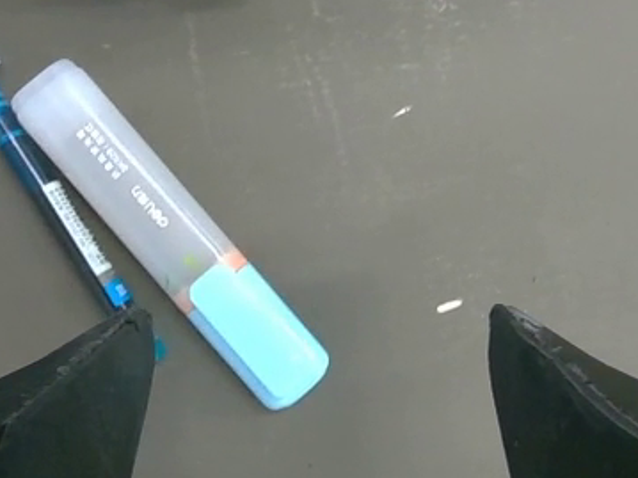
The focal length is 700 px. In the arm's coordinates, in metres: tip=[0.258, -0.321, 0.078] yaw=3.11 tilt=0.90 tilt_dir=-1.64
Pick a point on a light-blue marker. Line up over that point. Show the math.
Light-blue marker: pixel (171, 235)
Spot straight below the gripper: (311, 306)
Gap right in the image ≈ -0.040 m
Gap up in the image ≈ 0.021 m
Image right, in the arm's axes = (cos(yaw), sin(yaw)) = (cos(3.11), sin(3.11)) = (-1.000, 0.032)
Image up, in the arm's axes = (-sin(yaw), cos(yaw)) = (-0.032, -1.000)
Move = gap right × image right + gap up × image up = -0.040 × (-1.000, 0.032) + 0.021 × (-0.032, -1.000) = (0.039, -0.022) m
Target = tip + move = (0.258, -0.321) + (0.039, -0.022) = (0.297, -0.343) m
Length of the move = √(0.039² + (-0.022)²) = 0.045 m
Lined up to begin with (within 0.02 m)? 0.045 ≥ 0.02, so no
